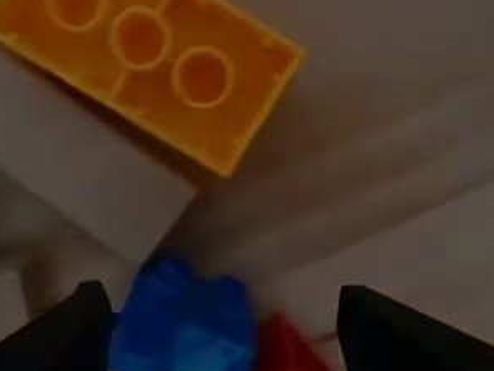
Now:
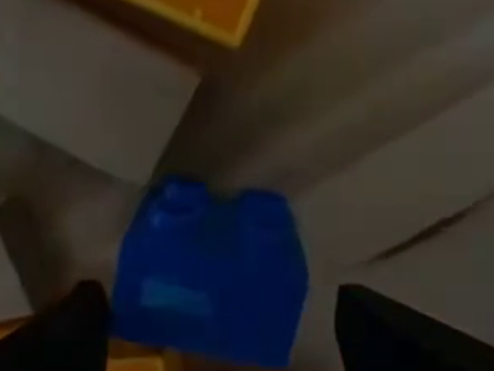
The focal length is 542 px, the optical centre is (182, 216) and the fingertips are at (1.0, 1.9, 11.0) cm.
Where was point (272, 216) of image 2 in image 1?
[236, 297]
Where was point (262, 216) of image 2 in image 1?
[229, 296]
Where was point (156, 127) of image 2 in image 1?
[159, 222]
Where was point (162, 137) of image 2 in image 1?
[163, 230]
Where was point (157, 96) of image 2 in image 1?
[164, 200]
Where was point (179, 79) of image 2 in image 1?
[180, 190]
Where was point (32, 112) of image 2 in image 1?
[67, 198]
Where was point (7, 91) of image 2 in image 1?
[50, 179]
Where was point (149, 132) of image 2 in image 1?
[153, 225]
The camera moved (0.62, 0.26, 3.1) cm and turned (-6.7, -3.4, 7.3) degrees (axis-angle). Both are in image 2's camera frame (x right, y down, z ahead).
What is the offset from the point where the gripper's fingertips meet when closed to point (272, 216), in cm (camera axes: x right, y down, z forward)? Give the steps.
Same point in image 1: (236, 297)
Lens distortion: small, but there's too little parallax to triangulate reliably
Depth by eye: about 9.8 cm
Right of the camera = (x - centre x) * depth / focal length = (272 - 182) * 9.8 / 542 = 1.6 cm
Down from the camera = (y - centre y) * depth / focal length = (216 - 216) * 9.8 / 542 = 0.0 cm
Offset = (right, down, depth) - fingertips = (1.6, 0.0, 9.8) - (1.0, 1.9, 11.0) = (0.6, -1.9, -1.2) cm
Would closing now pinch that exact spot? no
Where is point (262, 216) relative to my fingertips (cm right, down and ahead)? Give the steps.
Same point in image 1: (229, 296)
Lens distortion: small, but there's too little parallax to triangulate reliably
Depth by eye: about 9.8 cm
Right of the camera = (x - centre x) * depth / focal length = (262 - 182) * 9.8 / 542 = 1.4 cm
Down from the camera = (y - centre y) * depth / focal length = (216 - 216) * 9.8 / 542 = 0.0 cm
Offset = (right, down, depth) - fingertips = (1.4, 0.0, 9.8) - (1.0, 1.9, 11.0) = (0.4, -1.9, -1.2) cm
Would closing now pinch that exact spot? no
